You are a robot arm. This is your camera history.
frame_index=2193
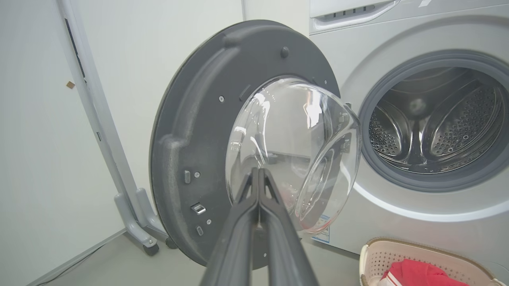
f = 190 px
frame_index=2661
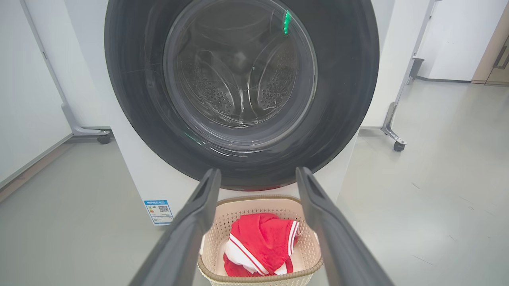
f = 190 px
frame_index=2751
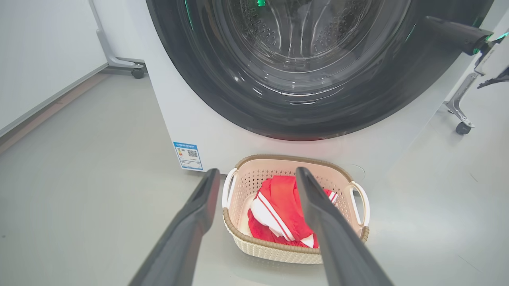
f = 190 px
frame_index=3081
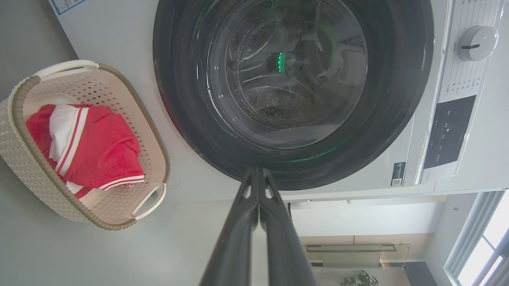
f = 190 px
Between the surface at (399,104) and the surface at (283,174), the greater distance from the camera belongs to the surface at (283,174).
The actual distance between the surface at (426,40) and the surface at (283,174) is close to 0.325 meters.
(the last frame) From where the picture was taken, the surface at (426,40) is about 0.274 meters away.
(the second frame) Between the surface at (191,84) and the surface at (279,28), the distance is 0.229 meters.
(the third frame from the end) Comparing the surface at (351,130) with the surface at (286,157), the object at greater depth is the surface at (286,157).
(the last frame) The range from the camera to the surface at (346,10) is 0.329 meters.
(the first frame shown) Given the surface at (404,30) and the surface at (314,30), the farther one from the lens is the surface at (314,30).
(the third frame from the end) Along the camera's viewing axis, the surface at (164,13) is 0.342 meters out.
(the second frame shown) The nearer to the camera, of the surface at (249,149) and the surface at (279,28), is the surface at (279,28).
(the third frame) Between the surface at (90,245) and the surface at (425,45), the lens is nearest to the surface at (425,45).
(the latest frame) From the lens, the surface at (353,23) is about 0.334 meters away.
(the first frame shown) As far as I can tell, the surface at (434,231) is 0.506 meters from the camera.
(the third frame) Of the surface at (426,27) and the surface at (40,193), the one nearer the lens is the surface at (426,27).
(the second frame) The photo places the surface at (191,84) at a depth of 0.455 meters.
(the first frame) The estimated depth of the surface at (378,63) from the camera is 0.450 meters.
